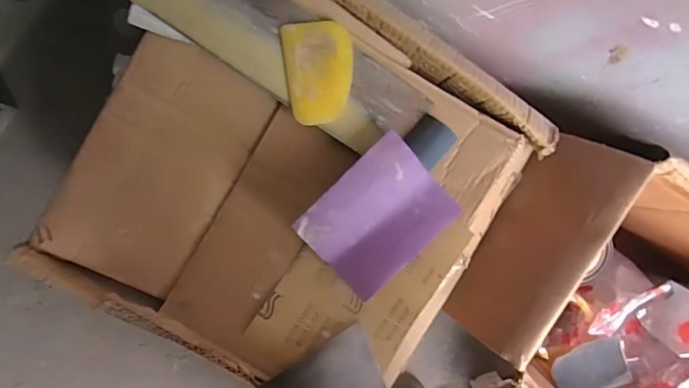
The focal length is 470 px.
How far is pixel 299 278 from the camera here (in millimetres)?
495

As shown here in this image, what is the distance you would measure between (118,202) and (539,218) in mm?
438

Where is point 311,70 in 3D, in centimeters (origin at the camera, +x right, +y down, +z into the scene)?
(-3.3, -12.1, 45.8)

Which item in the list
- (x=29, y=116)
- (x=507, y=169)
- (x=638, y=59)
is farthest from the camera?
(x=29, y=116)

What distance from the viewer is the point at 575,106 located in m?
0.564

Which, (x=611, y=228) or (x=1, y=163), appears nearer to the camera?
(x=611, y=228)

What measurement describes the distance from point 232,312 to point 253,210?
0.108 metres

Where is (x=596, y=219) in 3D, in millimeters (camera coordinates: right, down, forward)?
(251, 26, 464)

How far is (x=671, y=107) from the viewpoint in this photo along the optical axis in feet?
1.528

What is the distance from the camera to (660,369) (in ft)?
2.112

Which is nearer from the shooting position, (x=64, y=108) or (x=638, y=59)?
(x=638, y=59)

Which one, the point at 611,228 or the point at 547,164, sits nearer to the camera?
the point at 611,228

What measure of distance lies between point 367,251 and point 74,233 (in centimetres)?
29.0

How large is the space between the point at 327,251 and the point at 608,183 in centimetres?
28.7

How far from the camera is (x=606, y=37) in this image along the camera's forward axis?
1.375ft

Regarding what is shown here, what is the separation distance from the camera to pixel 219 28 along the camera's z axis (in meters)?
0.451

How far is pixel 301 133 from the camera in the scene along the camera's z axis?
489 millimetres

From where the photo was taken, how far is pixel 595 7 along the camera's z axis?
392 mm

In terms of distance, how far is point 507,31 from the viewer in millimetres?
497

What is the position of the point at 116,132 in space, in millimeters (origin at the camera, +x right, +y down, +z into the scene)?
(-224, -61, 459)

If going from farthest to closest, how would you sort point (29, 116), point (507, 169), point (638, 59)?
point (29, 116), point (507, 169), point (638, 59)

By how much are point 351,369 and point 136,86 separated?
355 mm

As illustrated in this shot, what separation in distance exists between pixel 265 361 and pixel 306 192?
180mm
